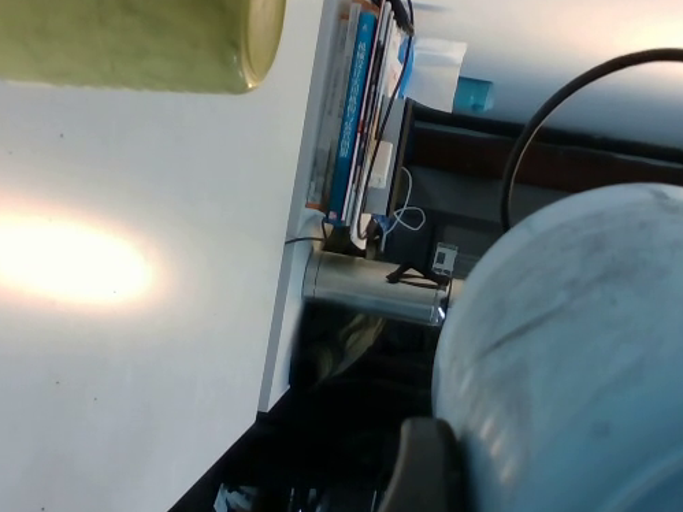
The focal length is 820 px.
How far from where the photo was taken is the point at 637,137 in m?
2.344

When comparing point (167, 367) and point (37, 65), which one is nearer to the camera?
point (37, 65)

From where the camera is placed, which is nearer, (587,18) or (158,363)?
(158,363)

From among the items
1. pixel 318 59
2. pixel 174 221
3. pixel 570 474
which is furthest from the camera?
pixel 318 59

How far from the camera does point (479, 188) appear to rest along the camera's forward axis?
9.121 feet

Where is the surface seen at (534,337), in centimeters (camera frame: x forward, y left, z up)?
(10.3, -2.4, -1.0)

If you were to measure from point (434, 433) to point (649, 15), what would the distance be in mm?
1162

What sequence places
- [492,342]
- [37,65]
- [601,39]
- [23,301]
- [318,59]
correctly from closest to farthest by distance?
[492,342] < [37,65] < [23,301] < [318,59] < [601,39]

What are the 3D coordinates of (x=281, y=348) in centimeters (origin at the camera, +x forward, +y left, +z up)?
(107.2, 7.8, -12.0)

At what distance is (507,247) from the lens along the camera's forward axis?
12.9cm

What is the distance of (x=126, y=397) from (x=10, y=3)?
0.392 metres

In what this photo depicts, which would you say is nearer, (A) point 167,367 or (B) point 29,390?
(B) point 29,390

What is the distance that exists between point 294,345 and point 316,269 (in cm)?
11.2

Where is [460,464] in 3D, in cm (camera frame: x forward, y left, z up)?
(9.9, -1.4, -2.5)

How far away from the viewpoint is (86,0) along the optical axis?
24.2 centimetres

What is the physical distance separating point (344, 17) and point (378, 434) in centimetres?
106.5

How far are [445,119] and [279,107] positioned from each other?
1930mm

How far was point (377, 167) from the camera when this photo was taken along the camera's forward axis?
3.723 ft

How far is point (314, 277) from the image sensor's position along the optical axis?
3.788ft

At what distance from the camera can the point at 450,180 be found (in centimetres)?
280.1

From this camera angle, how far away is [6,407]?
0.432 metres

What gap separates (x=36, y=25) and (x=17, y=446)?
10.90 inches

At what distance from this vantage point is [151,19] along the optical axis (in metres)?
0.243
